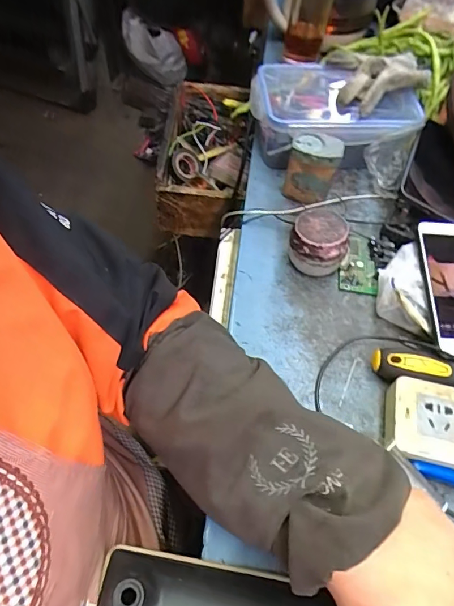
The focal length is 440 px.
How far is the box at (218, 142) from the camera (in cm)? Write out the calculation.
Edges: (208, 83), (196, 238)
Physical span ≈ 27.5 cm
Span in the image = √((208 - 196)² + (238 - 83)²) = 155 px
Depth = focal length × physical span / span in the image = 440 × 27.5 / 155 = 78.1 cm
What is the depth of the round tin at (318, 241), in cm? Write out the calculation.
Edges: (319, 207), (319, 277)
Physical span ≈ 7.7 cm
Span in the image = 277 - 207 = 70 px
Depth = focal length × physical span / span in the image = 440 × 7.7 / 70 = 48.4 cm
